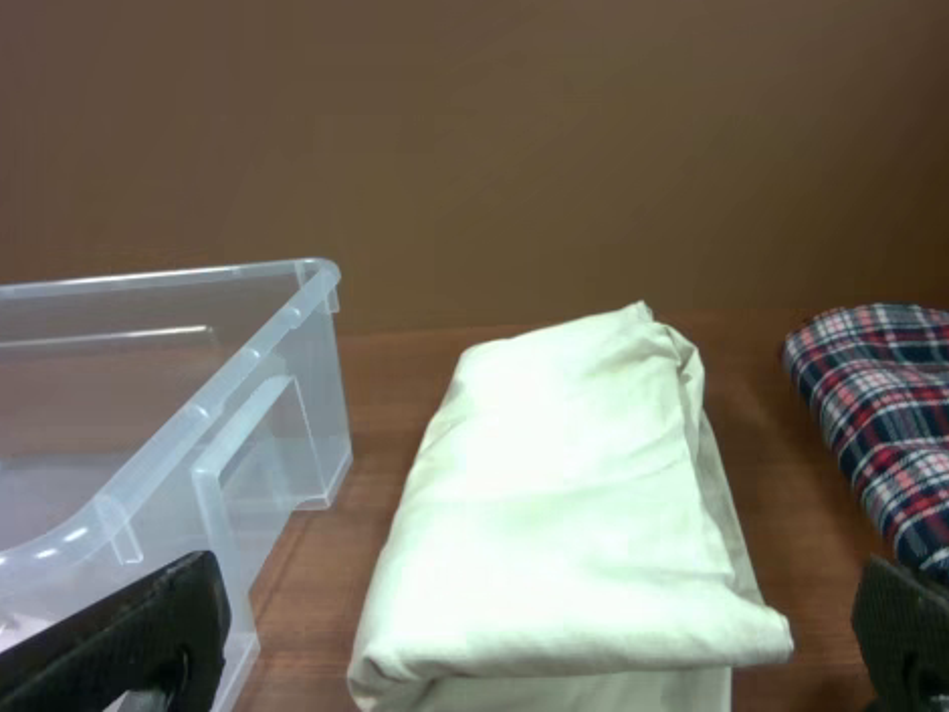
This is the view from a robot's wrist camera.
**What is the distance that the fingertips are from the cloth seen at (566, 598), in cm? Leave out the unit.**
16.1

